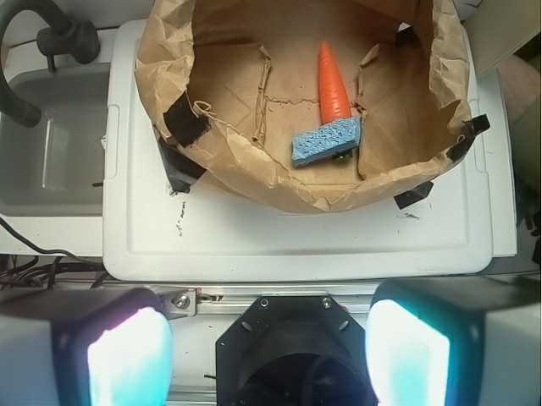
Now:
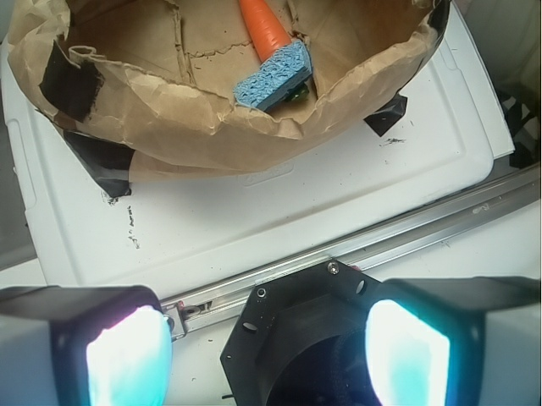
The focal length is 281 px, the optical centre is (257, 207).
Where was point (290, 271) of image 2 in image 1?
[291, 293]
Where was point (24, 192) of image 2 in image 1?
[107, 164]
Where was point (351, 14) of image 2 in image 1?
[408, 101]
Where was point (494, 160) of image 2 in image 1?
[493, 258]
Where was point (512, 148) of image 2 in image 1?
[514, 252]
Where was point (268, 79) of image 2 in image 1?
[323, 140]
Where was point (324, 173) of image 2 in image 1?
[344, 225]
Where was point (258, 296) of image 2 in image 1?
[261, 305]
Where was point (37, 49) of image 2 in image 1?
[167, 85]
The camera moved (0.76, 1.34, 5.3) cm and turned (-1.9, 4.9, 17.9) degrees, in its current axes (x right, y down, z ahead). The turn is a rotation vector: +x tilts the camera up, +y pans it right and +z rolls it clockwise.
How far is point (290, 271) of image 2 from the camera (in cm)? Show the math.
Same point in image 1: (291, 293)
Lens distortion: small
Corrected for the turn = (291, 293) rotated by (1.9, -4.9, -17.9) degrees = (290, 272)
Parallax in y = 272 − 271 = 1 px, too small to triangulate
Depth ≈ 22.7 cm
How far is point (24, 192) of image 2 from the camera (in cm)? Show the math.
Same point in image 1: (107, 164)
Lens distortion: too large to triangulate
Depth ≈ 22.5 cm
